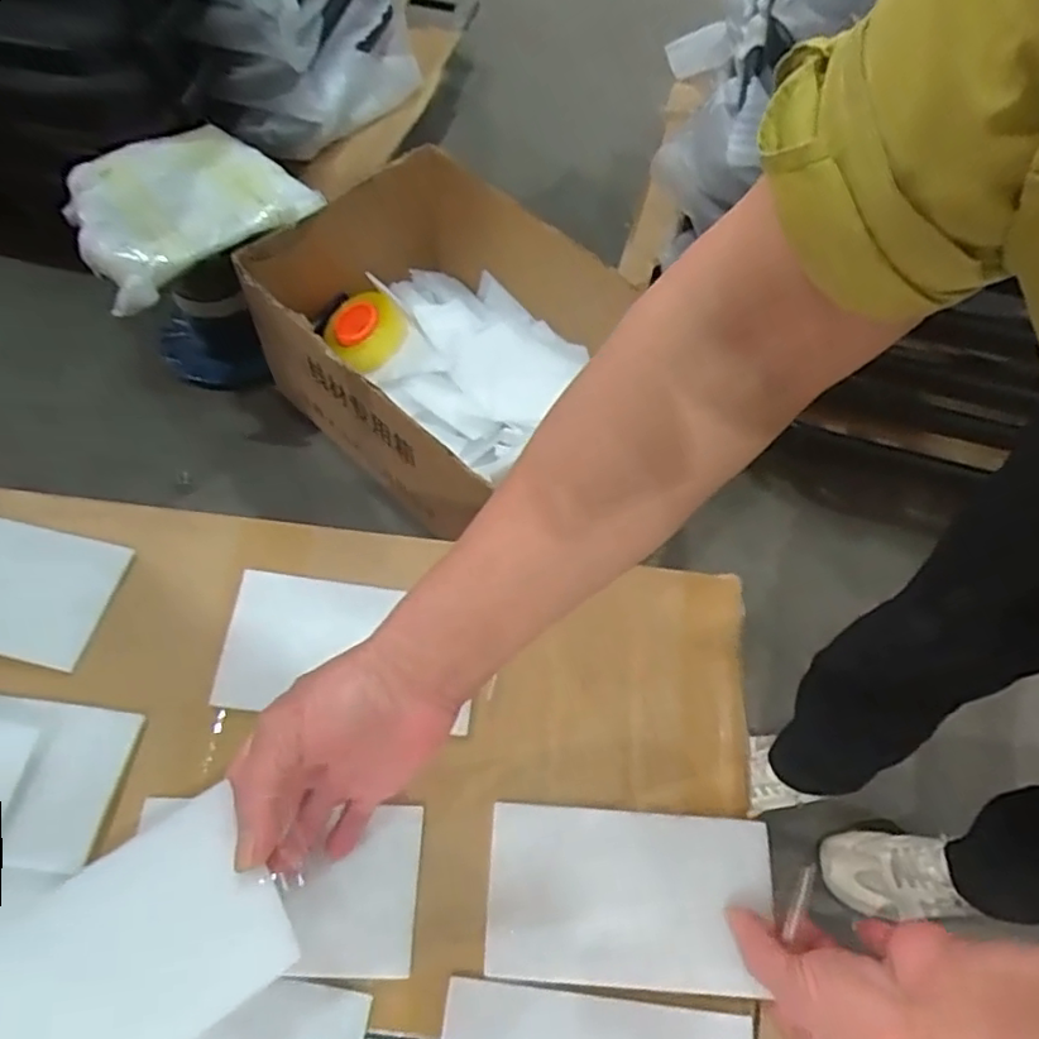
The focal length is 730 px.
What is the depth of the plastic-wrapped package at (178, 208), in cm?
99.7
